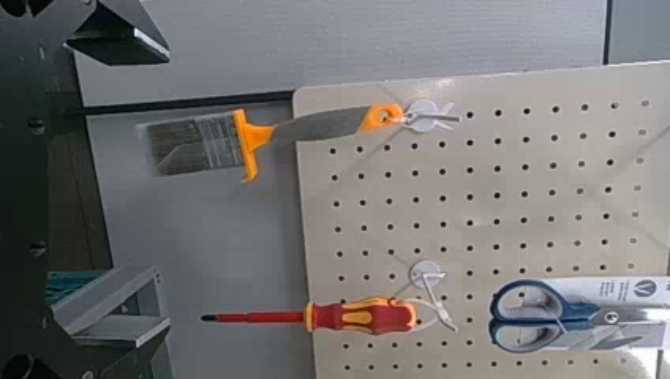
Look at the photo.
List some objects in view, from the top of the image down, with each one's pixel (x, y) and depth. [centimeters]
- beige pegboard: [566, 172]; 35.8 cm
- blue handled scissors: [545, 315]; 29.3 cm
- red yellow screwdriver: [372, 315]; 30.0 cm

